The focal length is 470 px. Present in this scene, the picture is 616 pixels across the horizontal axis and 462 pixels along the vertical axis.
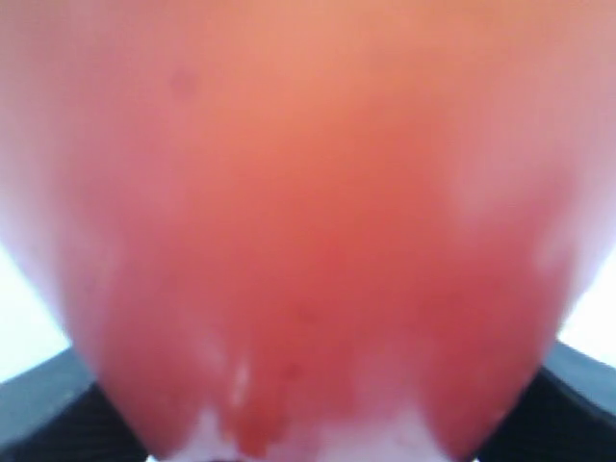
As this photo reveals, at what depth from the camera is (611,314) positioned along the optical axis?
0.277 meters
